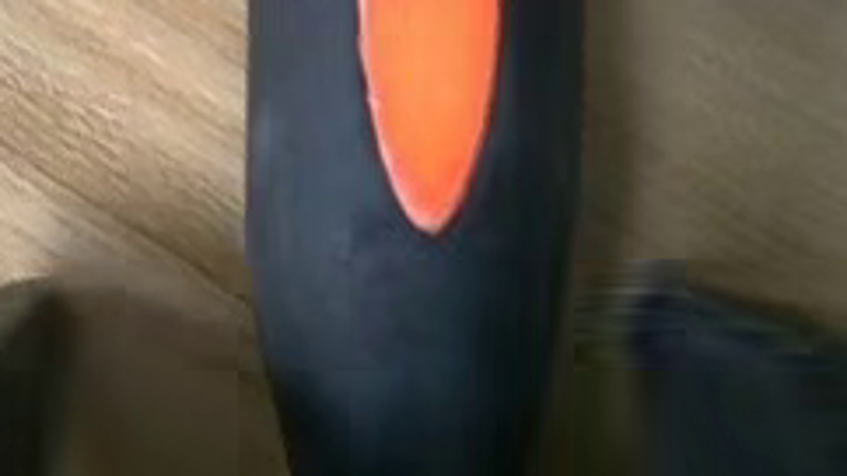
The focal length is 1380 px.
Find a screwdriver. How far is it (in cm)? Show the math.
Location: (414, 243)
Edges: (246, 211), (579, 211)
Size in pixels = 579 - 246 = 333 px
True size ≈ 2.3 cm
Depth = focal length * true size / size in pixels = 1380 * 2.3 / 333 = 9.5 cm
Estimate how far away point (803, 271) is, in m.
0.108
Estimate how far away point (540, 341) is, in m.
0.093
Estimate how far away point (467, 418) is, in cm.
9.2
